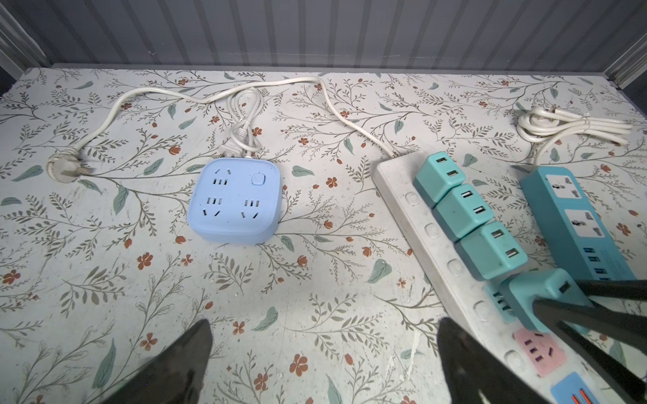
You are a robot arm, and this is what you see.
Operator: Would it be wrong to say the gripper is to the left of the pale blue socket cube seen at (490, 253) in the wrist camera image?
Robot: no
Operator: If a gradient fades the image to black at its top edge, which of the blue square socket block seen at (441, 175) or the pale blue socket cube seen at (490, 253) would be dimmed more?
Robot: the blue square socket block
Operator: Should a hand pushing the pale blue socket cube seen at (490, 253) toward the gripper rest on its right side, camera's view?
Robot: yes
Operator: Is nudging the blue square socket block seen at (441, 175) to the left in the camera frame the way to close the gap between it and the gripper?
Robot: yes
